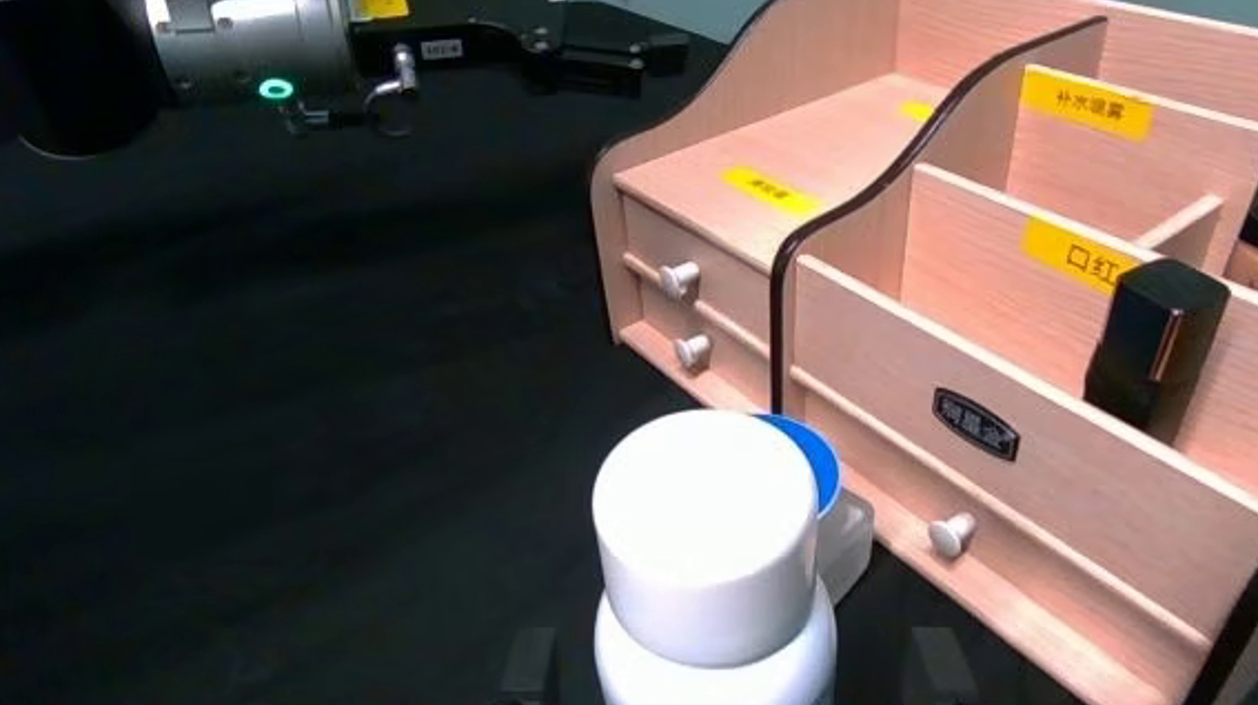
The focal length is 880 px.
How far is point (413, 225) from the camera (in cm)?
51.8
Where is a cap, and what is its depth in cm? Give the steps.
Position in the image: (706, 495)
Opposite edges: (704, 411), (704, 666)
Size in pixels = 666 - 411 = 255 px
True size ≈ 4.0 cm
Depth = focal length * true size / size in pixels = 880 * 4.0 / 255 = 13.8 cm
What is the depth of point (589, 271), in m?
0.465
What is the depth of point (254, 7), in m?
0.359
